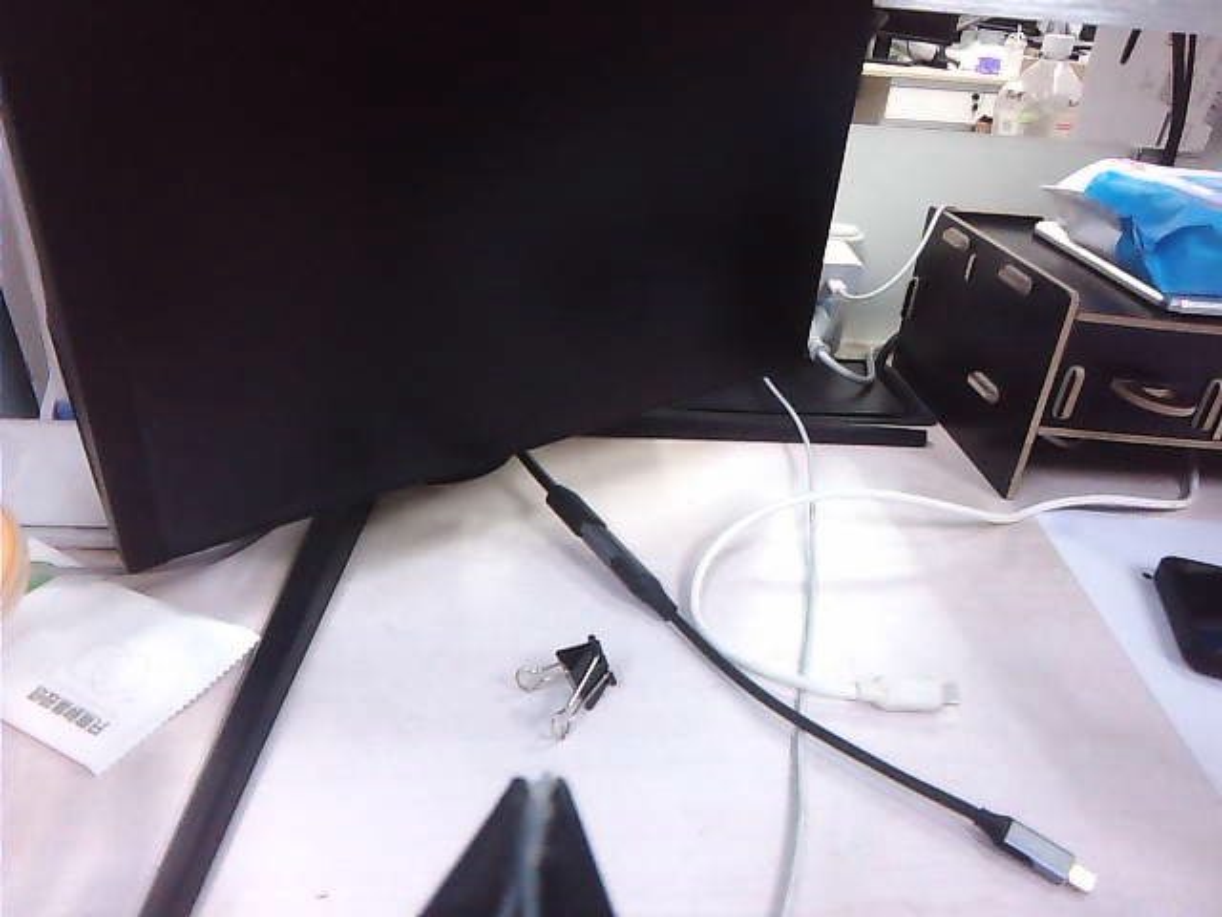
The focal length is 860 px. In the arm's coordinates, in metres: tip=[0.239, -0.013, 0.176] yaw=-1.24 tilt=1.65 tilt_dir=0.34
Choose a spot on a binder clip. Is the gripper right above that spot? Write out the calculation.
Binder clip: at (587, 669)
Spot straight below the gripper: below the image
Gap right in the image: about 0.003 m
Gap up in the image: about 0.188 m
Image right, in the arm's axes = (cos(yaw), sin(yaw)) = (cos(-1.24), sin(-1.24)) = (0.325, -0.946)
Image up, in the arm's axes = (-sin(yaw), cos(yaw)) = (0.946, 0.325)
Move = gap right * image right + gap up * image up = 0.003 * (0.325, -0.946) + 0.188 * (0.946, 0.325) = (0.179, 0.058) m
Goal = tip + move = (0.239, -0.013) + (0.179, 0.058) = (0.418, 0.045) m
Length of the move = sqrt(0.179^2 + 0.058^2) = 0.188 m
Lined up (within 0.02 m)? 0.188 >= 0.02, so no
